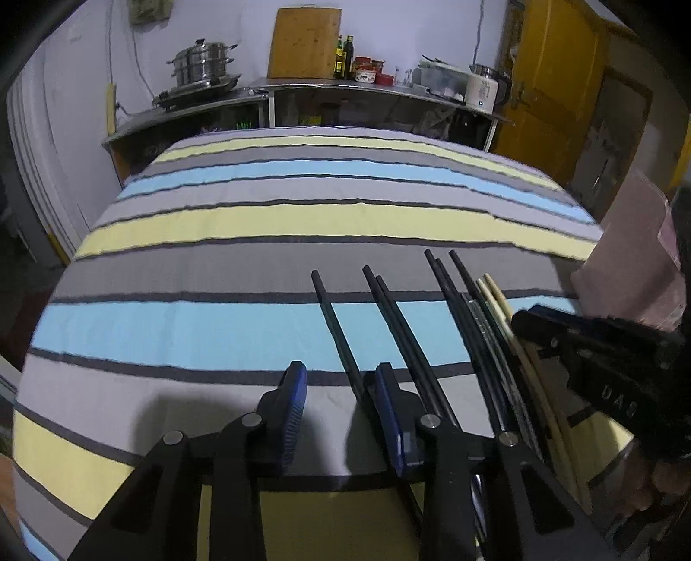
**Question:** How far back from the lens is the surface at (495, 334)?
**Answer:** Roughly 14.6 centimetres.

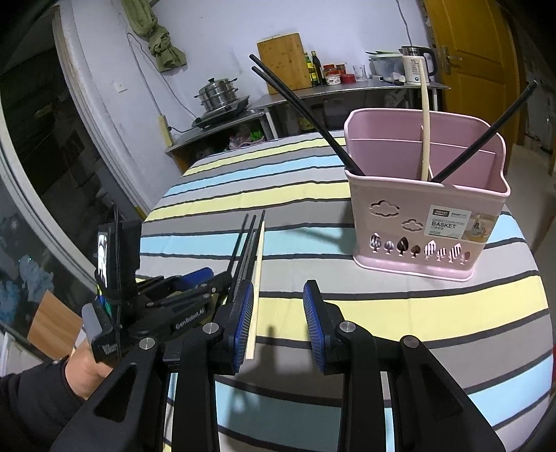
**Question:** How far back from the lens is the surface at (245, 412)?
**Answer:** Roughly 14.1 centimetres.

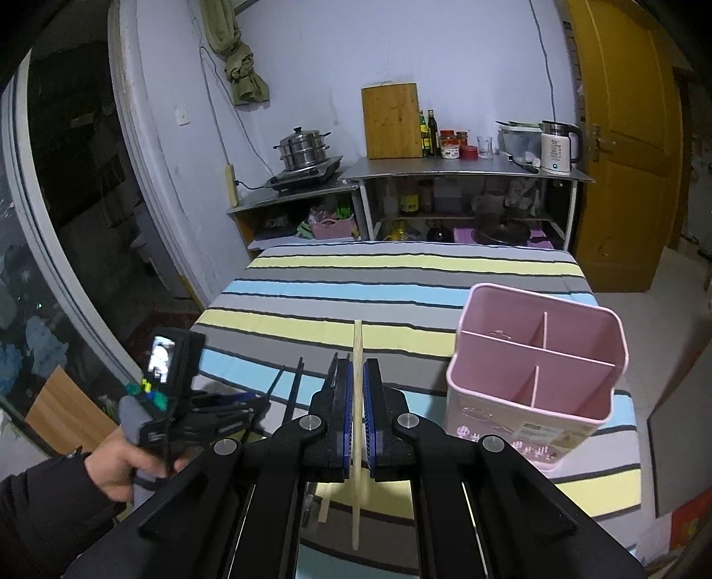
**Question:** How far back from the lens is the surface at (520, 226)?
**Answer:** Roughly 114.6 centimetres.

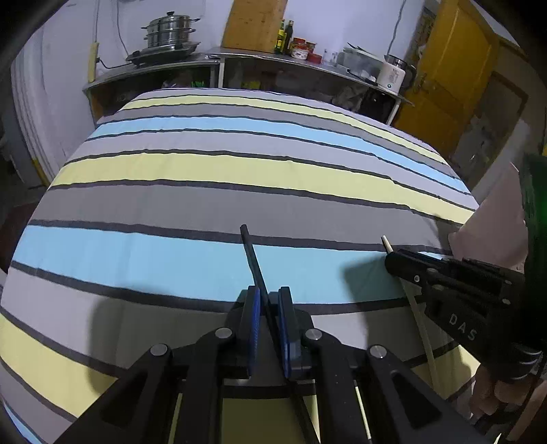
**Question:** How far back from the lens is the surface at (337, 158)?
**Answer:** Roughly 23.3 centimetres.

